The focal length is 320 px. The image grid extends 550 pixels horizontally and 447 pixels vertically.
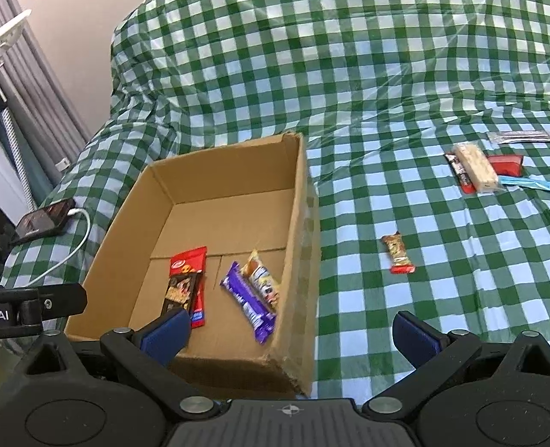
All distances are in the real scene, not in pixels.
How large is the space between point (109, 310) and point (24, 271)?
0.562ft

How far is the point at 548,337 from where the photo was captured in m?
0.25

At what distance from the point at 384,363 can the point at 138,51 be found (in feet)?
2.76

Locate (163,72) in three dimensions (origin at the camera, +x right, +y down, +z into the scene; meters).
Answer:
(-0.279, -0.375, 0.703)

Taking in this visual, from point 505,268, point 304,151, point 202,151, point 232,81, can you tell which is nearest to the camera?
point 505,268

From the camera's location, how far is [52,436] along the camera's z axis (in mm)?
37

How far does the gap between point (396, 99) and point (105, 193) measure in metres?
0.63

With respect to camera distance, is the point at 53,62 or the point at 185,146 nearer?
the point at 185,146

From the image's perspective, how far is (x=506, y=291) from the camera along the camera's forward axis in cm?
31.2

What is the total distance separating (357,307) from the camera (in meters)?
0.38

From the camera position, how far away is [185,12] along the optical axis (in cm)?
62.9

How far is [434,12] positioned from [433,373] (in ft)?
2.52

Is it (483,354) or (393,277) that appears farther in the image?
(393,277)

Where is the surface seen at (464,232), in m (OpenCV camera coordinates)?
(0.269, 0.011, 0.399)

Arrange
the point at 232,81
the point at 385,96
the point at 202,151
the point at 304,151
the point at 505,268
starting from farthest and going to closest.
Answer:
the point at 232,81 → the point at 385,96 → the point at 202,151 → the point at 304,151 → the point at 505,268

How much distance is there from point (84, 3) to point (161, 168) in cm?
75.6

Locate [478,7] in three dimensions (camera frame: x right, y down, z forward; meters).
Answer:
(0.456, -0.506, 0.500)

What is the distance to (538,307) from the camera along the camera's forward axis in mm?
280

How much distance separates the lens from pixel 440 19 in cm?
54.3

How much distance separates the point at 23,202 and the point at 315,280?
3.885ft

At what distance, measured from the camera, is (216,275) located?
456mm

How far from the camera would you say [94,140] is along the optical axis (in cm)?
66.2

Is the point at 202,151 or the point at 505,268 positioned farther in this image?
the point at 202,151
